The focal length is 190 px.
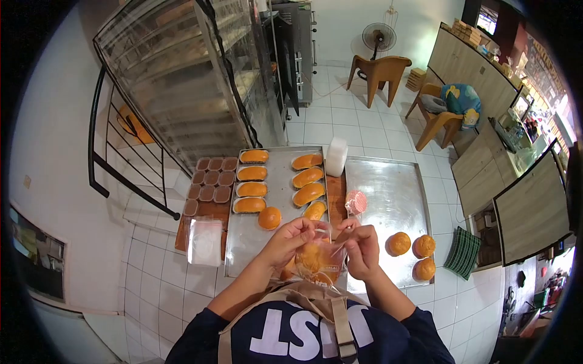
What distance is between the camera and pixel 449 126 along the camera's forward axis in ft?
5.06

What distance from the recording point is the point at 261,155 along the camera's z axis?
2.858 feet

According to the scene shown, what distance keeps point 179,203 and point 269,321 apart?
1.38 metres

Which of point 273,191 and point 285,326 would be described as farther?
point 273,191

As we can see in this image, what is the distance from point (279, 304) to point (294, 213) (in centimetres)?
49.9

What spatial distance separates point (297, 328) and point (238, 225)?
0.57 m

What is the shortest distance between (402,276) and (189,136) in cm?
146.9

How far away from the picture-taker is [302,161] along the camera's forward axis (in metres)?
0.83

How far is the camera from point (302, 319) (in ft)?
0.78

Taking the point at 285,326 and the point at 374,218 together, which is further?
the point at 374,218

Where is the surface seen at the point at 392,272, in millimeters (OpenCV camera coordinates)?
(605, 522, 973)

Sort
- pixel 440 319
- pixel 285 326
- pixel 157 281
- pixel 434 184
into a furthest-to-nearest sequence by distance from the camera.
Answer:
pixel 434 184
pixel 157 281
pixel 440 319
pixel 285 326

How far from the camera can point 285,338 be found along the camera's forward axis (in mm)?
199

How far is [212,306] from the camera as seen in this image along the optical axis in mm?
317

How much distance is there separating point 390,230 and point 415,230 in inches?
5.16

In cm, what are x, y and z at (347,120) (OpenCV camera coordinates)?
(57.3, -76.2, 191.5)

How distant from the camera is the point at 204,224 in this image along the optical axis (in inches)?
29.10

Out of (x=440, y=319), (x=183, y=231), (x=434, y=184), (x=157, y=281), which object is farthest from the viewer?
(x=434, y=184)

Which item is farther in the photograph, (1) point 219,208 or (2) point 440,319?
(2) point 440,319

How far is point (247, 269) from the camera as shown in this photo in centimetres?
33.5

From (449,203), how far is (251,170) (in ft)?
6.11

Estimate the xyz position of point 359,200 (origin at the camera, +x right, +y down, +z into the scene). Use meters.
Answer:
(0.247, 0.043, 0.692)

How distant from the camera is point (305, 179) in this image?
777 mm
